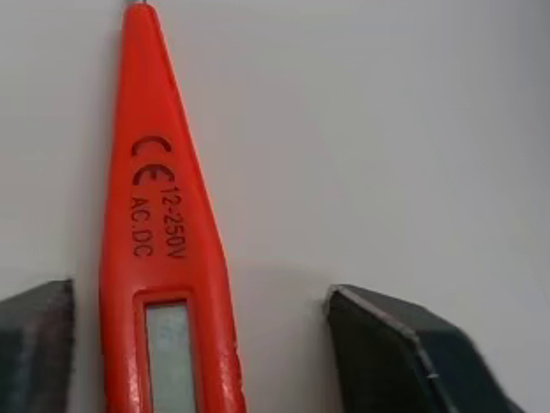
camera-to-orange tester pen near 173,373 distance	3.4 in
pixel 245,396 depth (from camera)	3.7 in
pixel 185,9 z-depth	4.6 in
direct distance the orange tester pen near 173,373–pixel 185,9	2.4 in
